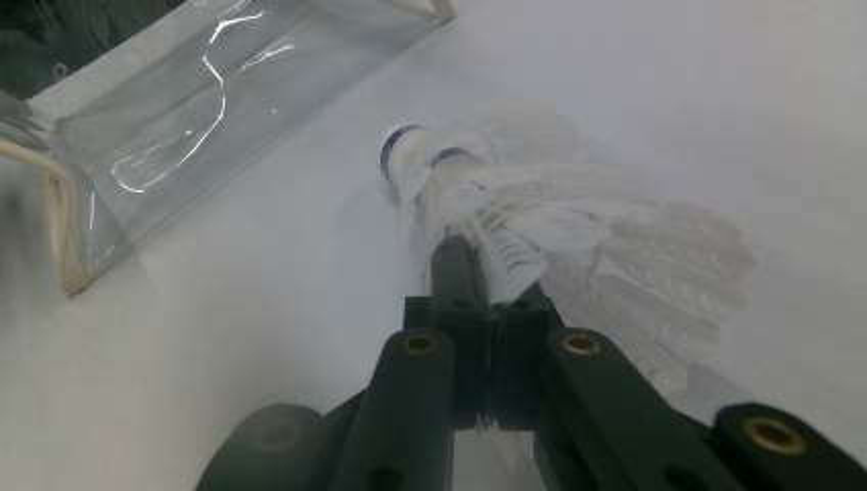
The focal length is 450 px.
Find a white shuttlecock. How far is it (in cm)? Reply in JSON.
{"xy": [636, 260], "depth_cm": 11.1}
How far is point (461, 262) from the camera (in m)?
0.095
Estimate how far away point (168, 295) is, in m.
0.194
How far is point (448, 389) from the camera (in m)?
0.061
